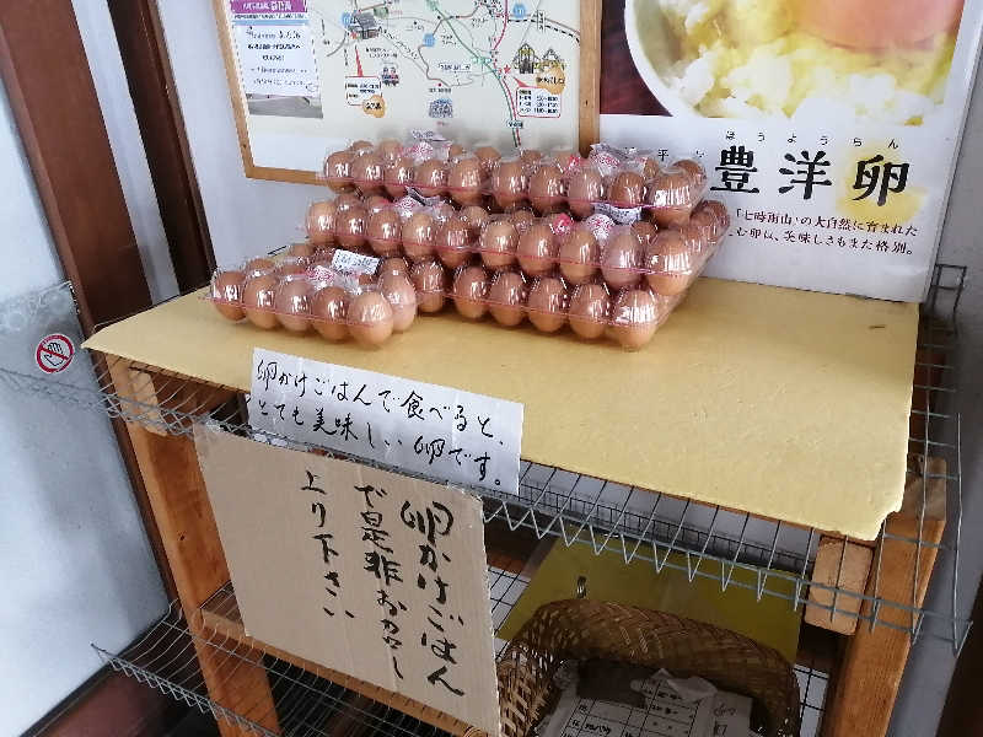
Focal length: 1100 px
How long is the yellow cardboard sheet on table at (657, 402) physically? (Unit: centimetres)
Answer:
About 78.4 centimetres
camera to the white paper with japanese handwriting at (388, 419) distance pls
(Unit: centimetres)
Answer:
About 104.0 centimetres
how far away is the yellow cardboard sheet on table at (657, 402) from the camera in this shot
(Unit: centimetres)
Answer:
About 104.3 centimetres
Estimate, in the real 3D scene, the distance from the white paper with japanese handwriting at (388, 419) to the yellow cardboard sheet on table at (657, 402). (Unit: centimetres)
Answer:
About 25.5 centimetres
